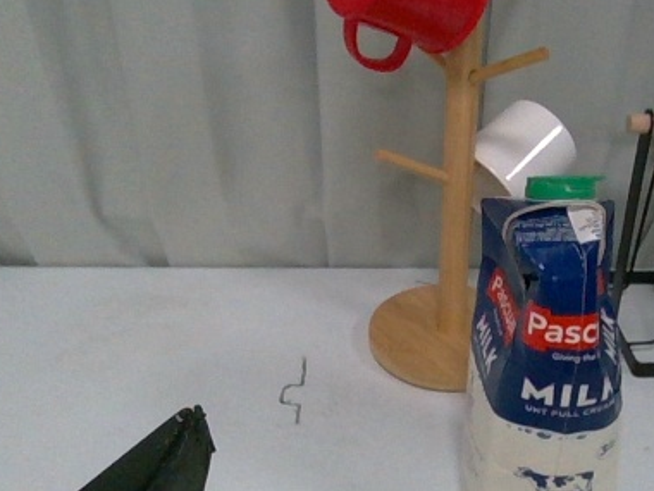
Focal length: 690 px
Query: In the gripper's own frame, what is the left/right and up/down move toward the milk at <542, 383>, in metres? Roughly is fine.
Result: It's 0.04 m right and 0.11 m down in the gripper's frame.
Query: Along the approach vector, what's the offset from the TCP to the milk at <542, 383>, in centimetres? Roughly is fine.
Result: Close to 14 cm.
